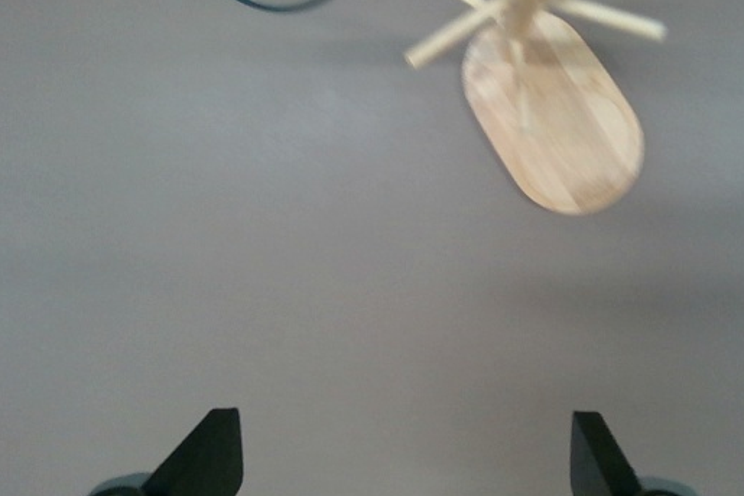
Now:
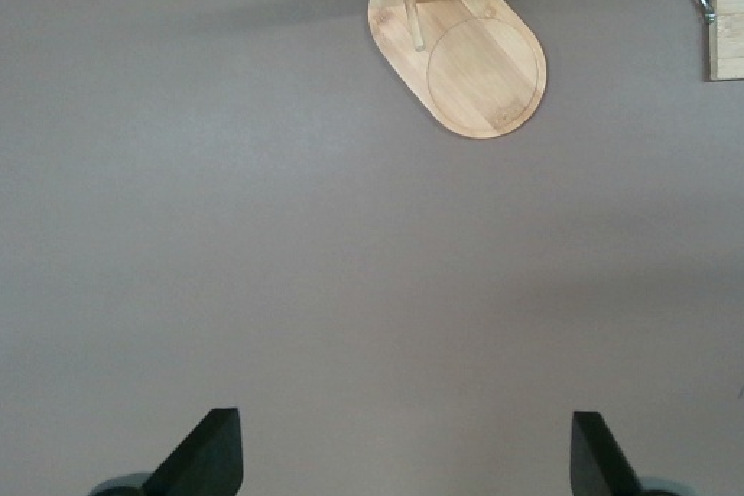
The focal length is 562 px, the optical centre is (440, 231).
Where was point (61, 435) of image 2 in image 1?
[91, 440]
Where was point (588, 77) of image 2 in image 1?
[683, 164]
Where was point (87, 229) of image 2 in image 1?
[146, 241]
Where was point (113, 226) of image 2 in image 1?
[172, 242]
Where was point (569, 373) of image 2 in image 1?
hidden
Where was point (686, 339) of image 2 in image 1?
[741, 446]
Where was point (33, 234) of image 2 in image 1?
[92, 239]
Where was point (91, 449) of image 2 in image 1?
[119, 457]
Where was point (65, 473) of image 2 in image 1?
[90, 477]
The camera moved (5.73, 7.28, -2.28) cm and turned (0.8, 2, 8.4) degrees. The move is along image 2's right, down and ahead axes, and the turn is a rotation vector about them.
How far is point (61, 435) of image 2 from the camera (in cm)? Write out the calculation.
Match in image 1: (91, 440)
Lens distortion: small
Without the rotation = (91, 440) rotated by (-0.8, -2, -8.4) degrees = (97, 505)
Shift in y = 505 - 435 = 70 px
Pixels from centre = 505 - 231 = 274 px
Depth = (focal length * move down - pixels from centre * move ahead) / shift = (562 * 7.28 - 274 * (-2.28)) / 70 = (4091.36 - (-624.72)) / 70 = 4716.08 / 70 = 67.4 cm
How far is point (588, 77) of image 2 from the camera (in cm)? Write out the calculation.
Match in image 1: (683, 164)
Lens distortion: small
Without the rotation = (683, 164) rotated by (-0.8, -2, -8.4) degrees = (648, 140)
Shift in y = 140 - 77 = 63 px
Pixels from centre = 140 - 231 = -91 px
Depth = (focal length * move down - pixels from centre * move ahead) / shift = (562 * 7.28 - (-91) * (-2.28)) / 63 = (4091.36 - 207.48) / 63 = 3883.88 / 63 = 61.6 cm
